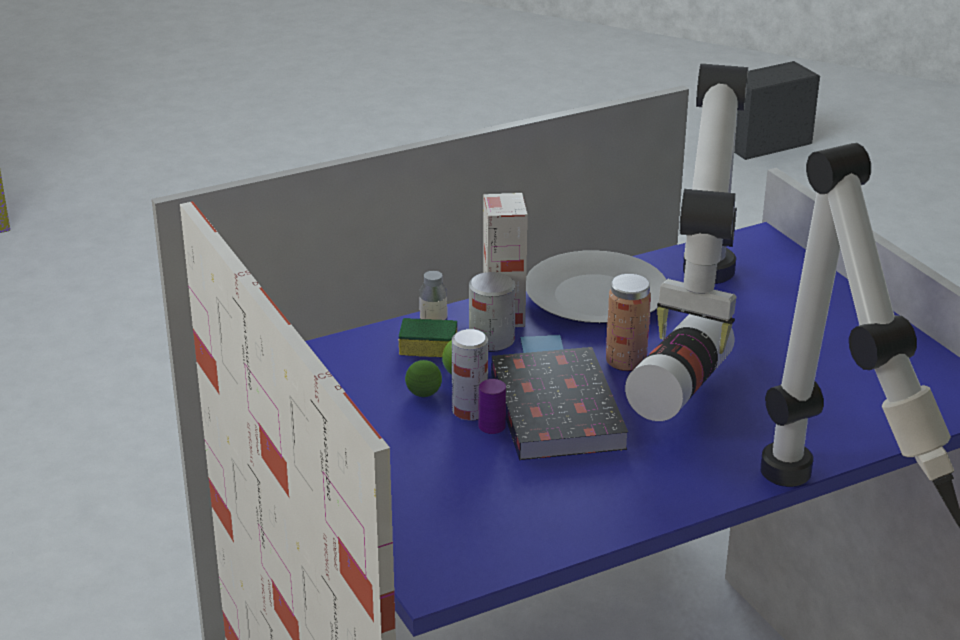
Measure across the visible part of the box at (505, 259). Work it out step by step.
True size ~ 6.9 cm
Opposite edges: (483, 259), (526, 260)
Apparent size = sqrt((526 - 483)**2 + (260 - 259)**2) = 43 px
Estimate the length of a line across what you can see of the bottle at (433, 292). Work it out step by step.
True size ~ 7.8 cm
Opposite edges: (433, 271), (433, 318)
Apparent size = 318 - 271 = 47 px
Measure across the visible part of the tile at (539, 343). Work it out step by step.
True size ~ 6.3 cm
Opposite edges: (522, 345), (561, 341)
Apparent size = sqrt((561 - 522)**2 + (345 - 341)**2) = 39 px
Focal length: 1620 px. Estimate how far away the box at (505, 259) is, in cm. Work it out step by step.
Distance from the camera = focal length * true size / apparent size = 1620 * 6.9 / 43 = 260.0 cm
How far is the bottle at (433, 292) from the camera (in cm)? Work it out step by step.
Distance from the camera = focal length * true size / apparent size = 1620 * 7.8 / 47 = 268.9 cm
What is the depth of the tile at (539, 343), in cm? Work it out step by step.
Distance from the camera = focal length * true size / apparent size = 1620 * 6.3 / 39 = 261.7 cm
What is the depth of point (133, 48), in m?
6.004
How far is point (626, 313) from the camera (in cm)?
249.4
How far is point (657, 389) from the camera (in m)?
2.332
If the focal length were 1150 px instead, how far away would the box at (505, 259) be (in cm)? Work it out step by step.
Distance from the camera = focal length * true size / apparent size = 1150 * 6.9 / 43 = 184.5 cm
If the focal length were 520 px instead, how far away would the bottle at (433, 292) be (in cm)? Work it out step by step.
Distance from the camera = focal length * true size / apparent size = 520 * 7.8 / 47 = 86.3 cm
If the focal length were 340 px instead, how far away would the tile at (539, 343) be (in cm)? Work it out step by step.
Distance from the camera = focal length * true size / apparent size = 340 * 6.3 / 39 = 54.9 cm
